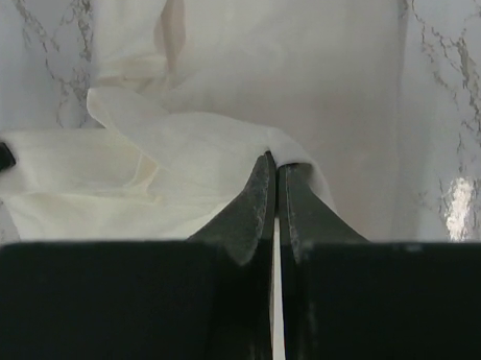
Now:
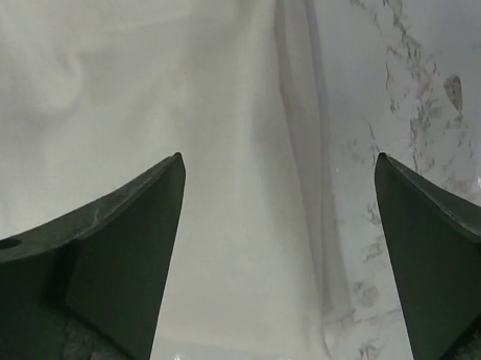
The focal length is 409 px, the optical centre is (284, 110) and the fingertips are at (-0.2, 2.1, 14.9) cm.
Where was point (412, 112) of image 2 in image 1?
[477, 174]
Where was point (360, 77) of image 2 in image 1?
[436, 141]
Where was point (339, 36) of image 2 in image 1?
[423, 106]
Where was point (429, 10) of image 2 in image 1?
out of view
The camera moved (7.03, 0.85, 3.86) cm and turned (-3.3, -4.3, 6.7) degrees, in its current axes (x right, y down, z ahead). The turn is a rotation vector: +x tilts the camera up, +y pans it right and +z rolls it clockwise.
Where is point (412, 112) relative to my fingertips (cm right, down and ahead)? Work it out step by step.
In image 1: (477, 174)
Lens distortion: small
Without the rotation = (477, 174) rotated by (3.3, 4.3, -6.7) degrees = (520, 127)
Parallax in x = 520 − 412 = 108 px
Pixels from centre = 520 − 284 = 236 px
Depth = (focal length × move right − pixels from centre × move ahead) ÷ parallax = (409 × 7.03 − 236 × 3.86) ÷ 108 = (2875.27 − 910.96) ÷ 108 = 1964.31 ÷ 108 = 18.2 cm
Right of the camera = (x − centre x) × depth ÷ focal length = (412 − 284) × 18.2 ÷ 409 = 5.7 cm
Down from the camera = (y − centre y) × depth ÷ focal length = (112 − 110) × 18.2 ÷ 409 = 0.1 cm
From the fingertips = (right, down, depth) − fingertips = (5.7, 0.1, 18.2) − (-0.2, 2.1, 14.9) = (5.9, -2.0, 3.3) cm
Between the fingers? no
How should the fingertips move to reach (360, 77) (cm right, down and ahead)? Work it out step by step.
In image 1: (436, 141)
Lens distortion: small
Without the rotation = (436, 141) rotated by (3.3, 4.3, -6.7) degrees = (473, 98)
Parallax in x = 473 − 360 = 113 px
Pixels from centre = 473 − 284 = 189 px
Depth = (focal length × move right − pixels from centre × move ahead) ÷ parallax = (409 × 7.03 − 189 × 3.86) ÷ 113 = (2875.27 − 729.54) ÷ 113 = 2145.73 ÷ 113 = 19.0 cm
Right of the camera = (x − centre x) × depth ÷ focal length = (360 − 284) × 19.0 ÷ 409 = 3.5 cm
Down from the camera = (y − centre y) × depth ÷ focal length = (77 − 110) × 19.0 ÷ 409 = -1.5 cm
From the fingertips = (right, down, depth) − fingertips = (3.5, -1.5, 19.0) − (-0.2, 2.1, 14.9) = (3.7, -3.6, 4.1) cm
Between the fingers? no
